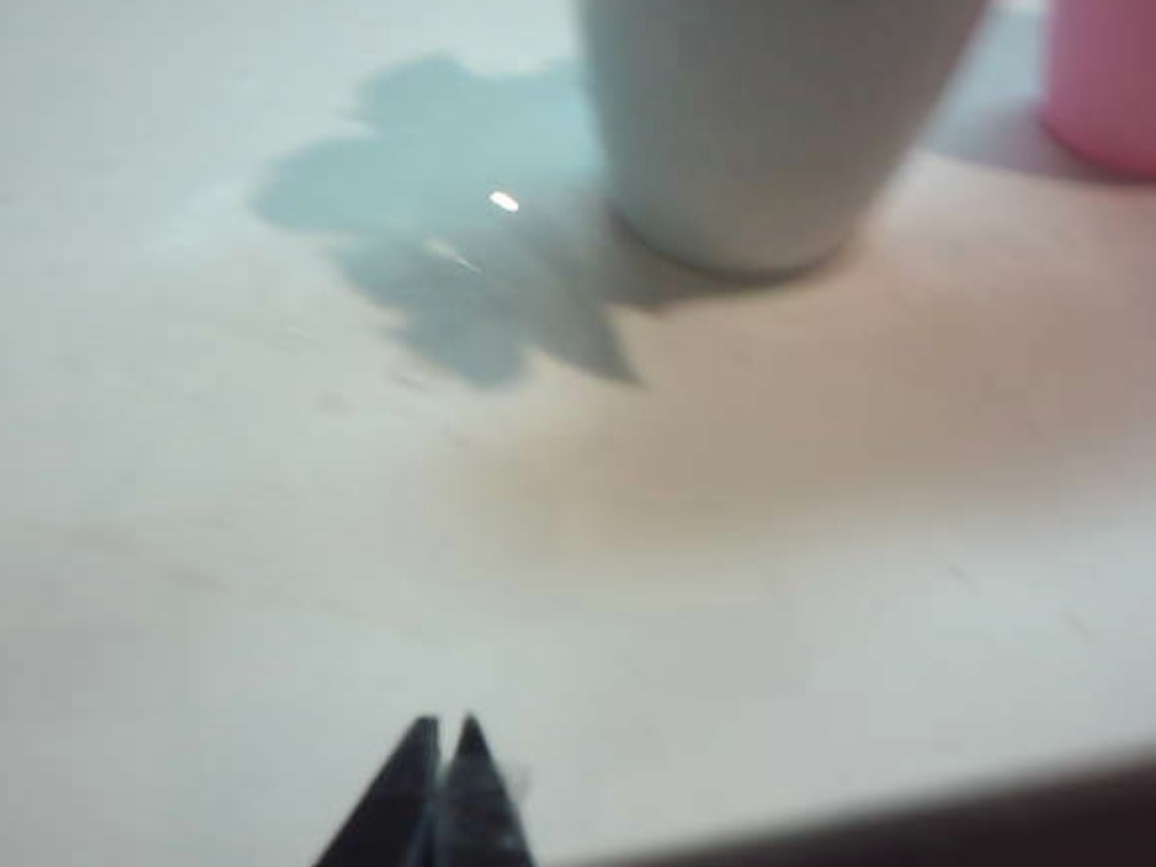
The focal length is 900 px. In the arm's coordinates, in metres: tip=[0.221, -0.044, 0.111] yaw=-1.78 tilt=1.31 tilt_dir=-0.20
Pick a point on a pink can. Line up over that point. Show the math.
Pink can: at (1105, 30)
Going straight down, the gripper lands: below the image
Gap right in the image ≈ 0.200 m
Gap up in the image ≈ 0.269 m
Image right, in the arm's axes = (cos(yaw), sin(yaw)) = (cos(-1.78), sin(-1.78)) = (-0.208, -0.978)
Image up, in the arm's axes = (-sin(yaw), cos(yaw)) = (0.978, -0.208)
Move = gap right × image right + gap up × image up = 0.200 × (-0.208, -0.978) + 0.269 × (0.978, -0.208) = (0.221, -0.252) m
Target = tip + move = (0.221, -0.044) + (0.221, -0.252) = (0.442, -0.296) m
Length of the move = √(0.221² + (-0.252)²) = 0.335 m
Already lined up (within 0.02 m)? 0.335 ≥ 0.02, so no
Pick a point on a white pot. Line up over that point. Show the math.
White pot: at (778, 70)
Going straight down, the gripper lands: below the image
Gap right in the image ≈ 0.067 m
Gap up in the image ≈ 0.176 m
Image right, in the arm's axes = (cos(yaw), sin(yaw)) = (cos(-1.78), sin(-1.78)) = (-0.208, -0.978)
Image up, in the arm's axes = (-sin(yaw), cos(yaw)) = (0.978, -0.208)
Move = gap right × image right + gap up × image up = 0.067 × (-0.208, -0.978) + 0.176 × (0.978, -0.208) = (0.158, -0.102) m
Target = tip + move = (0.221, -0.044) + (0.158, -0.102) = (0.379, -0.146) m
Length of the move = √(0.158² + (-0.102)²) = 0.188 m
Already lined up (within 0.02 m)? 0.188 ≥ 0.02, so no
